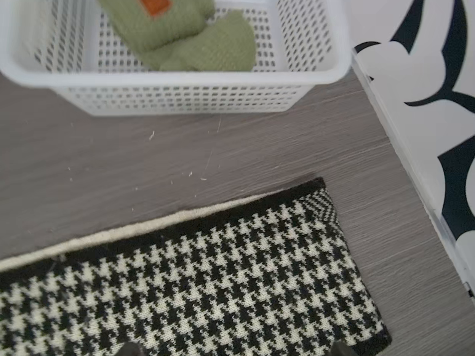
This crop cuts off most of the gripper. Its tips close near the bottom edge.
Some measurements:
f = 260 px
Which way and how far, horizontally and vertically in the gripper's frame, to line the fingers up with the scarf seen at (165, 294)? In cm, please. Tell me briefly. The gripper should go 9.1 cm left and 12.1 cm down.
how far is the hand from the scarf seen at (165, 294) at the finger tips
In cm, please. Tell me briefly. The scarf sits 21.5 cm from the gripper's fingertips.
